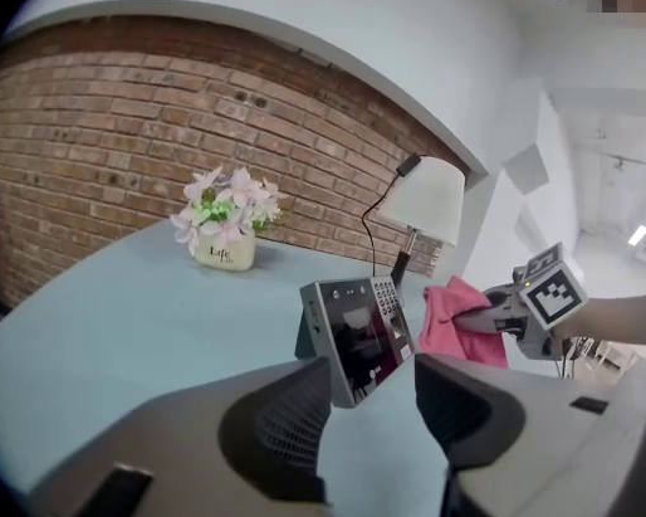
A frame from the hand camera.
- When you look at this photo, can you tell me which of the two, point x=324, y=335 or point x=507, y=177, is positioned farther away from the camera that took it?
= point x=507, y=177
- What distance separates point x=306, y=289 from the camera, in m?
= 0.192
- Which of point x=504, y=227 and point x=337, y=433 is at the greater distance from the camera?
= point x=504, y=227
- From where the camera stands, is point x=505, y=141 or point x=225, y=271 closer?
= point x=225, y=271
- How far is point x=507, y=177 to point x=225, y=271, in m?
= 1.247
